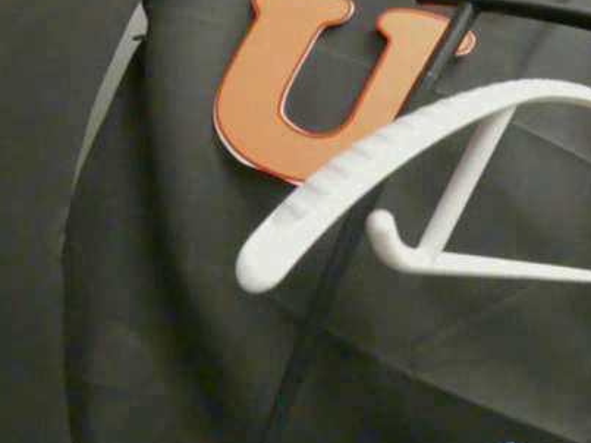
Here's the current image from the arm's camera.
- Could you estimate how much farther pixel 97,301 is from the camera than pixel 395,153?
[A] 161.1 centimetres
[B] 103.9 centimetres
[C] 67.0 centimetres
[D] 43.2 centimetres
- C
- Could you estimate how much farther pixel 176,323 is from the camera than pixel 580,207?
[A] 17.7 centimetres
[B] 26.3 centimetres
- B
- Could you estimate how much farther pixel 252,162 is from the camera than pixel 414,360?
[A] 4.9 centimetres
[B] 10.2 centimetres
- B
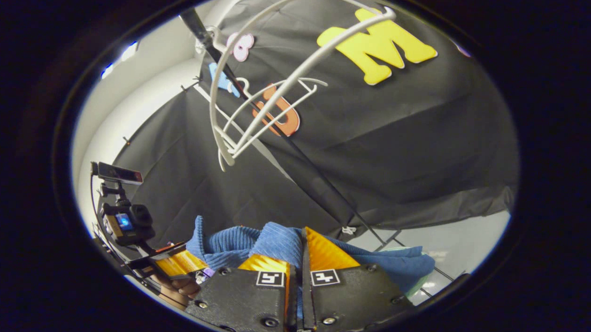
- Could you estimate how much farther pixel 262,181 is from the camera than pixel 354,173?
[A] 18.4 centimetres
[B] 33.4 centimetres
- A
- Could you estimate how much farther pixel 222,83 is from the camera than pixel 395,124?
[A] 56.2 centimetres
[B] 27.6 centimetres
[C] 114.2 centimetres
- B
